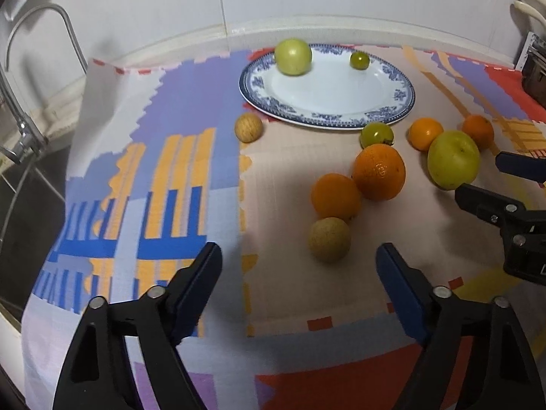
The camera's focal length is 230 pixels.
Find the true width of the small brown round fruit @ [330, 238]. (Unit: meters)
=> 0.025 meters
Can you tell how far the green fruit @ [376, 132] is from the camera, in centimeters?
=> About 18.4 centimeters from the camera.
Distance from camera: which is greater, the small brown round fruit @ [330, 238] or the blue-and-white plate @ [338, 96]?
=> The blue-and-white plate sits farther back.
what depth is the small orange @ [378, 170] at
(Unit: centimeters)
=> About 14.8 centimeters.
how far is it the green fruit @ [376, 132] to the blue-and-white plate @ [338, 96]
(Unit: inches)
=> That's roughly 3.6 inches.
